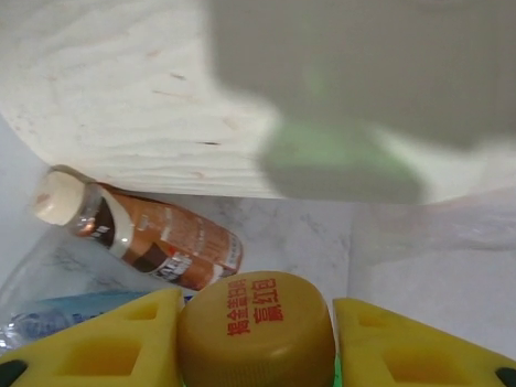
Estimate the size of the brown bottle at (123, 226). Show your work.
Actual size ≈ 16.3 cm
Endpoints: (37, 196), (238, 267)
Apparent size = √((238 - 37)² + (267 - 196)²) = 213 px
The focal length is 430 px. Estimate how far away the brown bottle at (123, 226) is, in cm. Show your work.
Distance = focal length × actual size / apparent size = 430 × 16.3 / 213 = 32.9 cm
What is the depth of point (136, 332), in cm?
7.4
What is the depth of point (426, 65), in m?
0.123
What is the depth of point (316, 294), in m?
0.082
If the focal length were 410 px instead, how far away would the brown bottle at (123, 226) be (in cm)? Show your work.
Distance = focal length × actual size / apparent size = 410 × 16.3 / 213 = 31.4 cm
